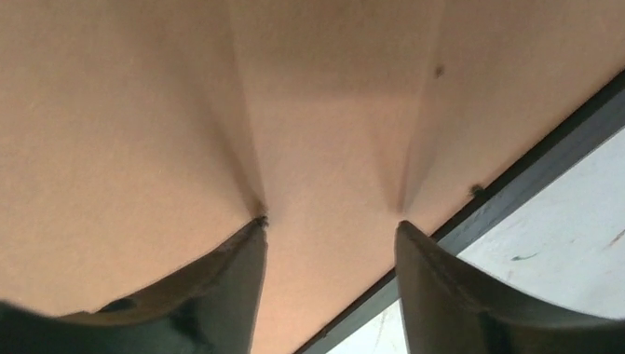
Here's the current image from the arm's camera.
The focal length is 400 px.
> What's the distance to pixel [455, 293] from the camera position?
[A] 12.4 inches
[B] 3.2 inches
[C] 6.2 inches
B
> Is pixel [211, 218] out past 2.9 inches from the camera?
[A] No
[B] Yes
B
> How far away from the viewer does pixel [356, 350] sit?
[A] 3.1 inches
[B] 4.7 inches
[C] 11.3 inches
[D] 7.3 inches
C
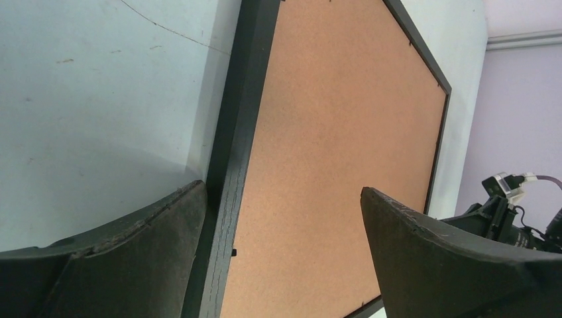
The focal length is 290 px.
> What's the distance to pixel [307, 129] from the camera position?
[A] 4.1 inches
[B] 8.2 inches
B
> Is pixel [71, 161] out past 2.6 inches from the camera?
[A] No
[B] Yes
B
> How far away from the viewer does pixel [321, 254] sit?
[A] 5.9 inches
[B] 9.8 inches
[C] 16.0 inches
[D] 3.6 inches
B
